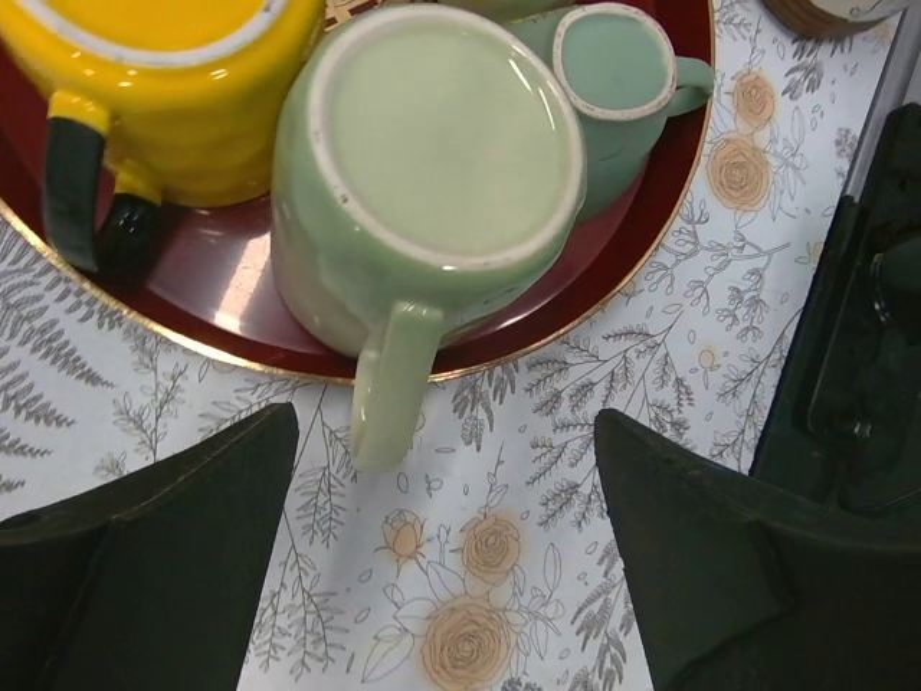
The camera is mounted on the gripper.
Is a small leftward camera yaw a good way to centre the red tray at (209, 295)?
yes

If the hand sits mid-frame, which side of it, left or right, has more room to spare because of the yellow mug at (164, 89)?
right

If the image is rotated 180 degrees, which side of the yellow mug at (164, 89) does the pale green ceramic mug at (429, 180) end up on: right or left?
left

